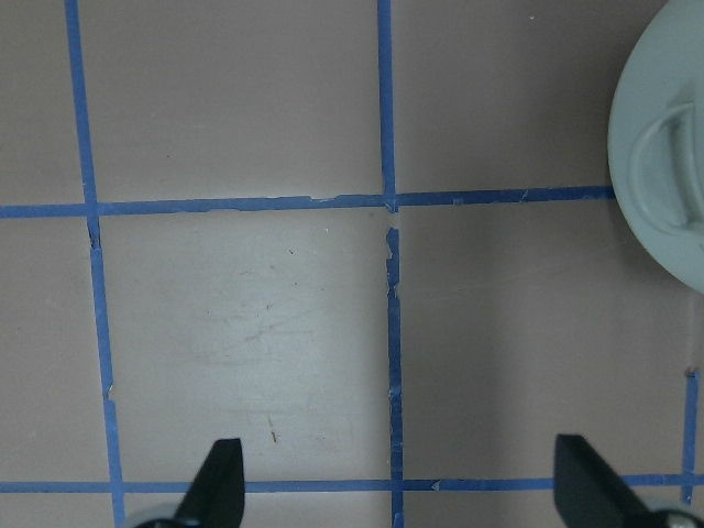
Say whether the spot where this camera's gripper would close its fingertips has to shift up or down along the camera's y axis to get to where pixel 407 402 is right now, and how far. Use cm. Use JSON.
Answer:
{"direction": "down", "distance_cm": 5.4}

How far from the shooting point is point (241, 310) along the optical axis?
1.359 ft

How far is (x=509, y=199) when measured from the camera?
0.396 metres

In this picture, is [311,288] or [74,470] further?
[74,470]

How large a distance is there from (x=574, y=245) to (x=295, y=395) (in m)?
0.254

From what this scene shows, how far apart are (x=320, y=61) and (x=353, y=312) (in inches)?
7.74

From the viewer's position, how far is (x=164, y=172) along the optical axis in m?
0.402

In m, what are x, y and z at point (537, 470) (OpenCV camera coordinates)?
(0.151, 0.169, 0.423)

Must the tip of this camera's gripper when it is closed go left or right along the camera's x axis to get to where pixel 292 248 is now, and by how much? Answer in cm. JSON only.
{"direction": "left", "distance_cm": 6.3}

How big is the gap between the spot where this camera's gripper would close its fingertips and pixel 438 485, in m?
0.302

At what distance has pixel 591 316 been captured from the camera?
0.405 m

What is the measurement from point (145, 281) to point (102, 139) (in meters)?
0.116

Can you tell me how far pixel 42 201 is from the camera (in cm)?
40.8

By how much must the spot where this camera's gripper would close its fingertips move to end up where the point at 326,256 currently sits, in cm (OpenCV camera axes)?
(-3.5, -6.5, 24.6)

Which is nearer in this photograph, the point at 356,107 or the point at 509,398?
the point at 356,107

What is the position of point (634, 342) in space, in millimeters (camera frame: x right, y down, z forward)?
(223, 61, 407)

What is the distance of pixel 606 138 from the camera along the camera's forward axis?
0.387 meters

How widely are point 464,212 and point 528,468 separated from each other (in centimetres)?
21.9

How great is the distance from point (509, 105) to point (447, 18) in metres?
0.080

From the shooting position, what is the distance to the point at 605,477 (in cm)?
11.8

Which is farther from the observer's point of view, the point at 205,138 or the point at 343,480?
the point at 343,480

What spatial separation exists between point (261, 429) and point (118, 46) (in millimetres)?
324

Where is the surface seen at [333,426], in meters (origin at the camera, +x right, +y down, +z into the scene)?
(-0.018, 0.133, 0.424)

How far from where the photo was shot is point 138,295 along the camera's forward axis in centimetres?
41.6

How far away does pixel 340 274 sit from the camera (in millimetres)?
408
